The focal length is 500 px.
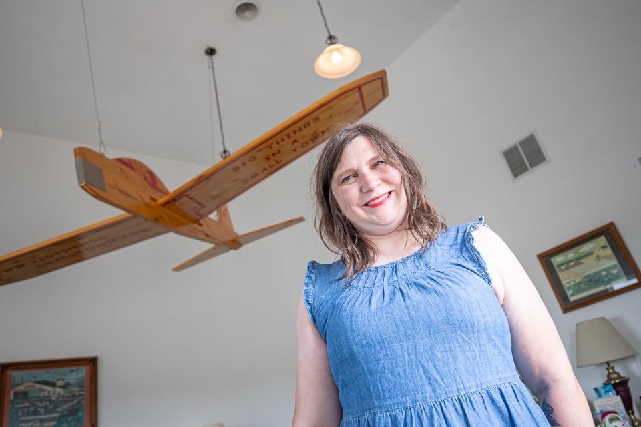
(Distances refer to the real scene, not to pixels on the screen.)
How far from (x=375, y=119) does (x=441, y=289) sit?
4902 millimetres

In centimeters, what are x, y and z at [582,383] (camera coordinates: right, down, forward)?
(185, 120, 367)

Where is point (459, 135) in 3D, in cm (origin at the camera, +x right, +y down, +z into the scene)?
(130, -74, 474)

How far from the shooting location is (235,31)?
4670 mm

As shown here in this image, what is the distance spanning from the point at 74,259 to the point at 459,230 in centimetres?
326

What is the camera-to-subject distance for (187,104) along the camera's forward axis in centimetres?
551

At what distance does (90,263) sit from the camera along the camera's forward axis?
5122 millimetres

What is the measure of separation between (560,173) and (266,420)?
3.90 metres

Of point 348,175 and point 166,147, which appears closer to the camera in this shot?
point 348,175

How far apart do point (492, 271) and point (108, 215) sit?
5.30 metres

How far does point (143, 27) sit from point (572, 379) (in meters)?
4.49

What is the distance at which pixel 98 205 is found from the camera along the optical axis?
5453 millimetres

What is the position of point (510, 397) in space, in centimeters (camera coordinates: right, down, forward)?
(28, 27, 77)

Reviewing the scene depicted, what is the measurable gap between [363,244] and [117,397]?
4.59 meters

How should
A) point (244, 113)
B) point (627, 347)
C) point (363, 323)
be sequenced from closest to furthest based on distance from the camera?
point (363, 323) → point (627, 347) → point (244, 113)

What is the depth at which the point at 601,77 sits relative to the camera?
3.69 meters

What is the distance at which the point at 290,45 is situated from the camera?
4999 mm

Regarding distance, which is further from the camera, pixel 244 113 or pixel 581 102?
pixel 244 113

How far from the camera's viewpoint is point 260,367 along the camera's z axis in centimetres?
585

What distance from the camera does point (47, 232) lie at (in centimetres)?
500

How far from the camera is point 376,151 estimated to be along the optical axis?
1028 millimetres

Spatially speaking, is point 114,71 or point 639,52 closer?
point 639,52

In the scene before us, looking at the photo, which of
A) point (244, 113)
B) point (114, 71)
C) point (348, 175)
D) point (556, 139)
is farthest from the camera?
point (244, 113)
